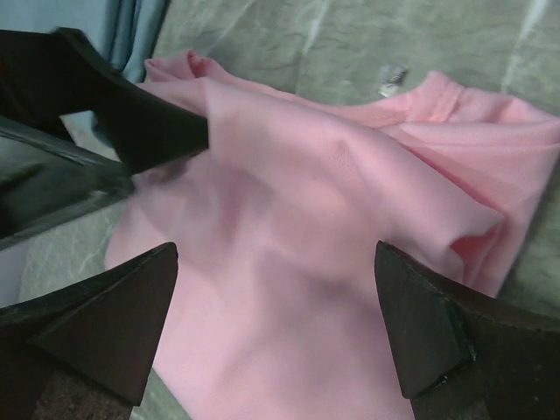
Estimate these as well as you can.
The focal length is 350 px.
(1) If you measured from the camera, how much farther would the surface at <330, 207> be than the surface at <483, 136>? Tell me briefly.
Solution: It's 38mm deeper.
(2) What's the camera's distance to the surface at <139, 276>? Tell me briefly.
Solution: Roughly 112mm.
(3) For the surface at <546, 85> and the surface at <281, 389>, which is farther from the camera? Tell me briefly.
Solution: My answer is the surface at <281, 389>.
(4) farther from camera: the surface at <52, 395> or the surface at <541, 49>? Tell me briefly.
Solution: The surface at <541, 49> lies farther out.
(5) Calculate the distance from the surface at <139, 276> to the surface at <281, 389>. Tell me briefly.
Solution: About 90mm apart.
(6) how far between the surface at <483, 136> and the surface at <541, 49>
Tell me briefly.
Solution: Somewhere around 36mm.
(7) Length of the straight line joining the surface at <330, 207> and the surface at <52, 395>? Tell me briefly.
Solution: About 116mm apart.
